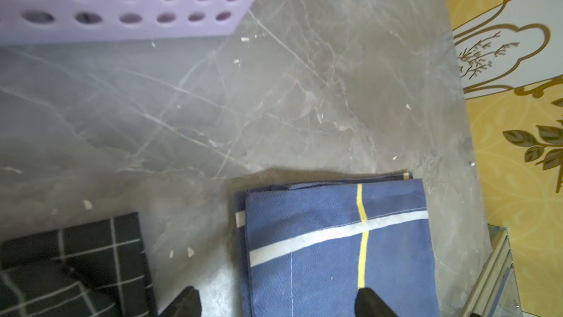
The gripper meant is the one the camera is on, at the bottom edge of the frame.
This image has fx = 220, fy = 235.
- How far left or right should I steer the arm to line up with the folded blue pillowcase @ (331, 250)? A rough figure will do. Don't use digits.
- Right four centimetres
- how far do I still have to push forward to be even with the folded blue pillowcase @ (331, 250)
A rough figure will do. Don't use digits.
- Six centimetres
